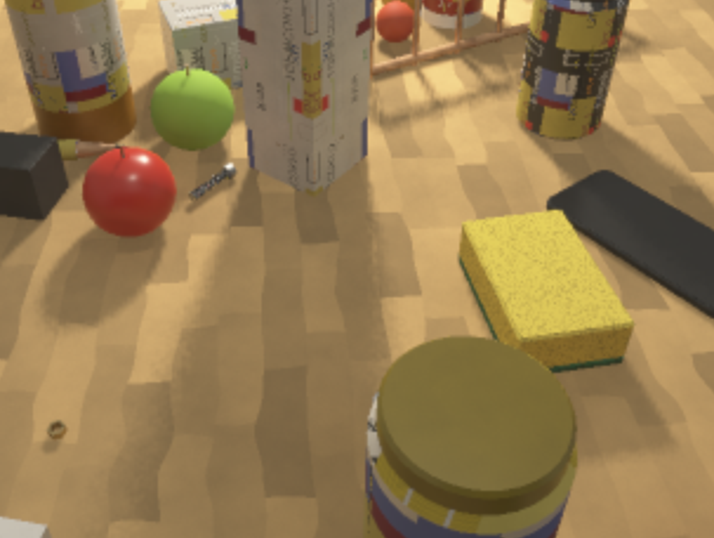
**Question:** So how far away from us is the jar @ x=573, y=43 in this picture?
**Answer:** 650 millimetres

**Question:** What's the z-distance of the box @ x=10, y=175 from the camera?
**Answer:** 597 millimetres

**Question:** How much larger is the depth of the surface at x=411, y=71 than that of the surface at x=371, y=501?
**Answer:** 450 millimetres

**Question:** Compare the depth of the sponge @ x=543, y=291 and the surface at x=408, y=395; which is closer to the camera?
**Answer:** The surface at x=408, y=395

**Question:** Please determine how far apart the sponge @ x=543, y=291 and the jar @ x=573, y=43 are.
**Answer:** 237 millimetres

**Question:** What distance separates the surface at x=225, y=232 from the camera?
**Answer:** 620 millimetres

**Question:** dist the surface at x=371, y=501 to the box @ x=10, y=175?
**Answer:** 397 millimetres

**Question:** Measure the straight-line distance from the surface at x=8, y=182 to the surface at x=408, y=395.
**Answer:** 407 millimetres

